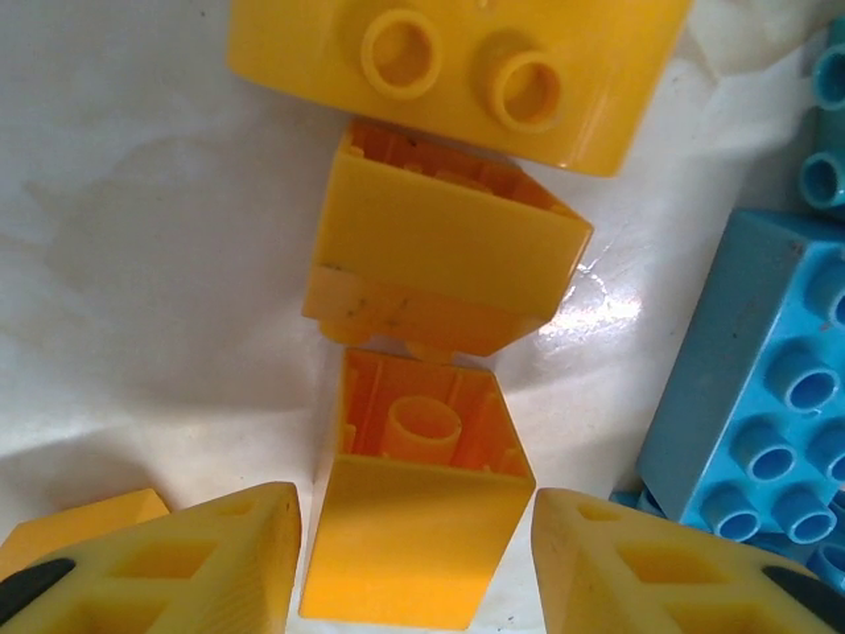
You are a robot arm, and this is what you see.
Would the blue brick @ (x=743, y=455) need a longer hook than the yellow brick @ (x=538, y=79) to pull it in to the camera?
yes
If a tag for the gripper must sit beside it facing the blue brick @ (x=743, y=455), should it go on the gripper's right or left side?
right
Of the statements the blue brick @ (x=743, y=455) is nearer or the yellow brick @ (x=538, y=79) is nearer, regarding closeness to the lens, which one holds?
the yellow brick is nearer
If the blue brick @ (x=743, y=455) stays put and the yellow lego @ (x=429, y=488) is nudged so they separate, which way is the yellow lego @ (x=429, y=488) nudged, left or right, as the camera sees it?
left
